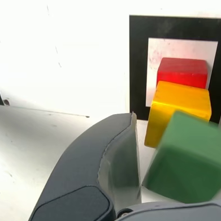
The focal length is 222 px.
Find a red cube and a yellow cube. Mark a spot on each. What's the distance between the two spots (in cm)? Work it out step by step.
Red cube: pixel (182, 74), depth: about 17.4 cm
Yellow cube: pixel (175, 109), depth: about 14.8 cm
Difference across the image: about 3.3 cm
Depth difference = 17.4 - 14.8 = 2.6 cm
Total distance = sqrt(difference across the image^2 + depth difference^2) = sqrt(3.3^2 + 2.6^2) = 4.2 cm
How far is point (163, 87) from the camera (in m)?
0.17
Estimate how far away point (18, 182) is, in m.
0.38
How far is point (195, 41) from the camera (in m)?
0.20
